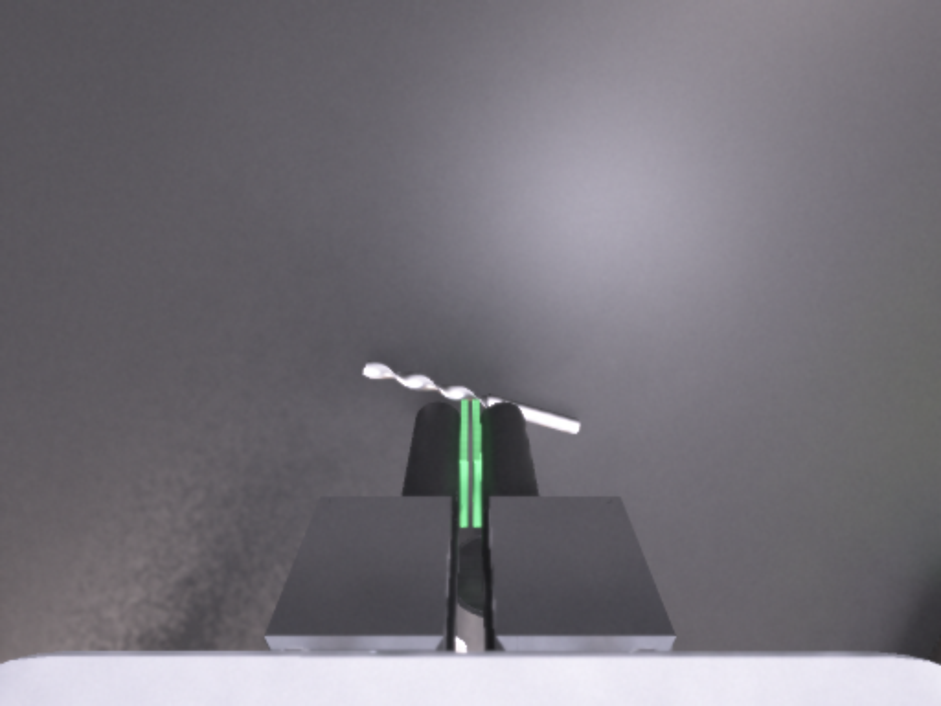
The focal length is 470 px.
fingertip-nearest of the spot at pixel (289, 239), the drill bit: The drill bit
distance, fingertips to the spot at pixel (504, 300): 31 mm
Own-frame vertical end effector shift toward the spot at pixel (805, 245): Up
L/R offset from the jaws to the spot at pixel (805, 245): Right 71 mm
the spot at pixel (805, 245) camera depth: 101 mm
